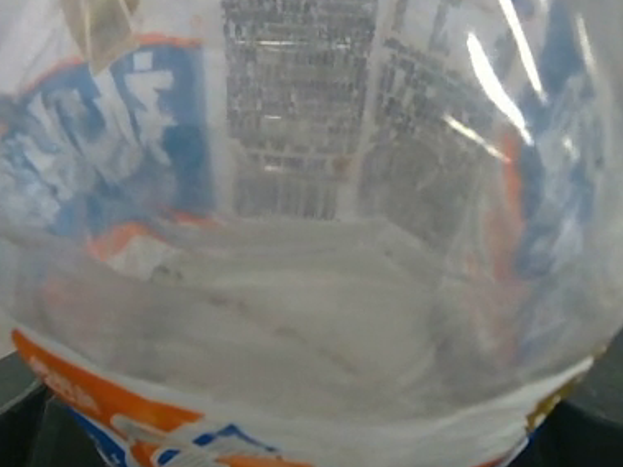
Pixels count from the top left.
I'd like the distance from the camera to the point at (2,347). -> 411 mm.
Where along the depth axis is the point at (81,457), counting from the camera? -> 93 mm.
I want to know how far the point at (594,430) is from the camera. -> 67 mm.
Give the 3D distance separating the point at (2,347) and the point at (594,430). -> 414 mm.
